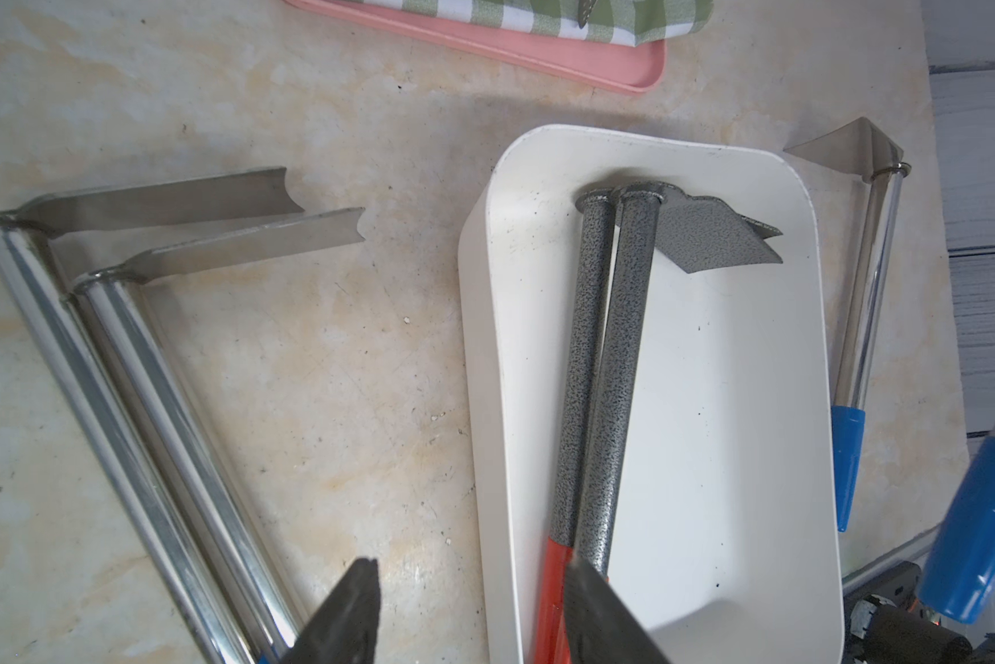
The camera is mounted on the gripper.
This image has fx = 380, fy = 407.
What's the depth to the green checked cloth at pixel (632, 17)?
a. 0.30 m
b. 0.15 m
a
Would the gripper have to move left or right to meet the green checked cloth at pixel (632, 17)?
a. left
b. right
b
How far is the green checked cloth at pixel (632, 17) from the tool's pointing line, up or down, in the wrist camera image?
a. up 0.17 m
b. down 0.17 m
a
